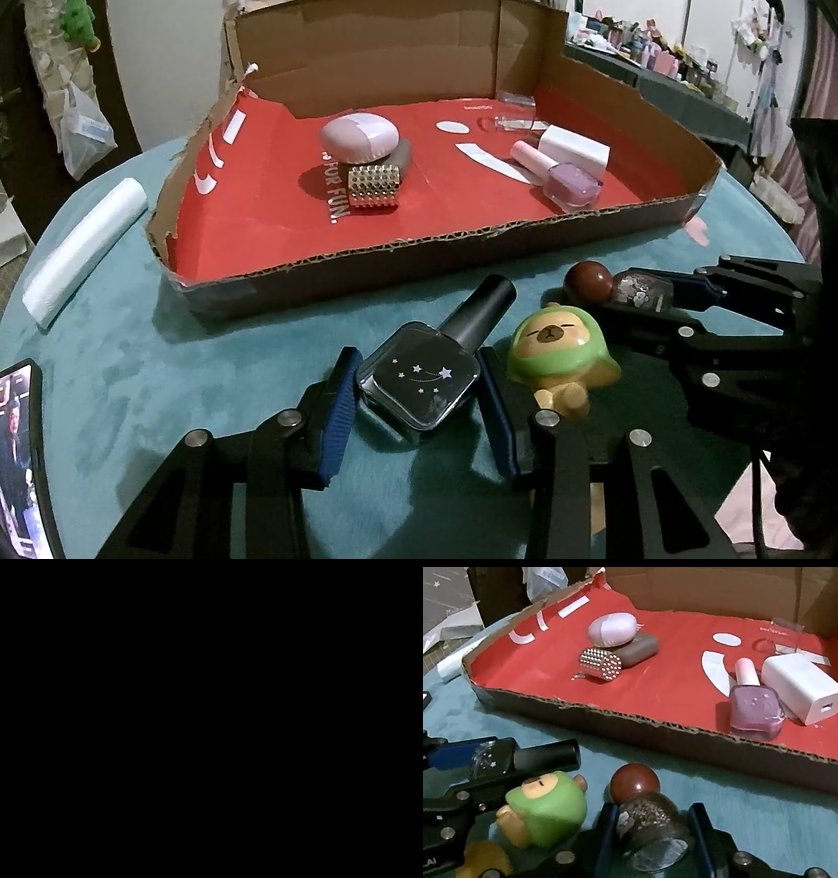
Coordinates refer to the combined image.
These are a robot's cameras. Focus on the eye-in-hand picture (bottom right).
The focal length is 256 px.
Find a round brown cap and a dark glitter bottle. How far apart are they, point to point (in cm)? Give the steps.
Round brown cap: at (633, 784), depth ≈ 11.7 cm
Dark glitter bottle: at (651, 823), depth ≈ 9.7 cm
Gap across the image ≈ 1.5 cm
Depth gap = 11.7 - 9.7 = 2.0 cm
Distance = sqrt(gap across the image^2 + depth gap^2) = sqrt(1.5^2 + 2.0^2) = 2.5 cm
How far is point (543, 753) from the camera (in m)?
0.145
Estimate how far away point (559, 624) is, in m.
0.271
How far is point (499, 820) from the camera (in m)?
0.108
